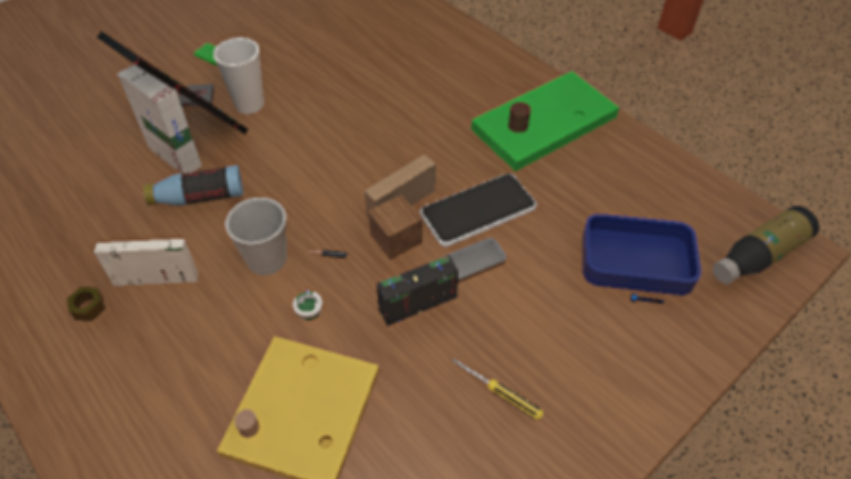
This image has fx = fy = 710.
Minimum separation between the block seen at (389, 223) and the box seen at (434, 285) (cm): 6.6
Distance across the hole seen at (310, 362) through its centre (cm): 2.0
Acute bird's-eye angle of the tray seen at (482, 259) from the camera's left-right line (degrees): 26
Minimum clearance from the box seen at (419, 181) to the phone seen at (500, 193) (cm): 1.5
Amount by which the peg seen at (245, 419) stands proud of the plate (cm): 2.3
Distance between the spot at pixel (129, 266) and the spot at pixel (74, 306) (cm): 8.1
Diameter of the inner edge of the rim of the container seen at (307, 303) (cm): 2.7
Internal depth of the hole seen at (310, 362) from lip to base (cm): 0.7
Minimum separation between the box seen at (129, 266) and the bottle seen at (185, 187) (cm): 10.8
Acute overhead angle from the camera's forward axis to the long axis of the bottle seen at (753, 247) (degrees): 57
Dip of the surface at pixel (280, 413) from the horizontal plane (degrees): 0
